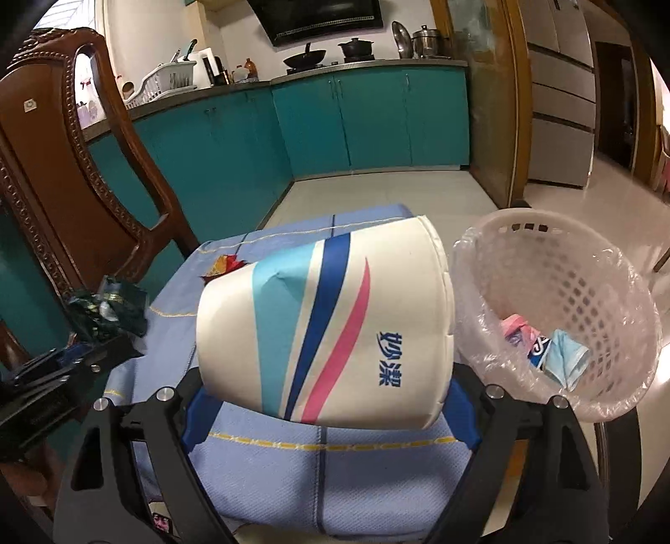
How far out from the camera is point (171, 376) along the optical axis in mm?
242

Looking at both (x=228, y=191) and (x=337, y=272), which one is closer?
(x=337, y=272)

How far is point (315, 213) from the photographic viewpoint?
4.537ft

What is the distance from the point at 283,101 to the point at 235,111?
0.537 m

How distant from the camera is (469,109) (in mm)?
1248

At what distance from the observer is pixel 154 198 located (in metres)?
0.372

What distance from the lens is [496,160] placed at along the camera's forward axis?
3.534 ft

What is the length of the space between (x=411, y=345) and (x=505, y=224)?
27.5 centimetres

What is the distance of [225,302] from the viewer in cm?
8.2

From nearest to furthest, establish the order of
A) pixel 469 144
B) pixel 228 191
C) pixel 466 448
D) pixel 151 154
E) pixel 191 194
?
pixel 466 448
pixel 151 154
pixel 191 194
pixel 228 191
pixel 469 144

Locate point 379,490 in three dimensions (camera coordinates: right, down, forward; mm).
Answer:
(34, 157, 133)

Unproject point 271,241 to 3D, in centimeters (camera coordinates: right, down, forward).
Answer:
(-9.9, -5.2, 41.5)

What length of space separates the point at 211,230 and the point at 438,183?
1.308m

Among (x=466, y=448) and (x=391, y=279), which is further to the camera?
(x=466, y=448)

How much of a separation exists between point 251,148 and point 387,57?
1251 mm

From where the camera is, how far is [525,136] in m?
0.831

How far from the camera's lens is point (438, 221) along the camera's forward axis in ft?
3.737
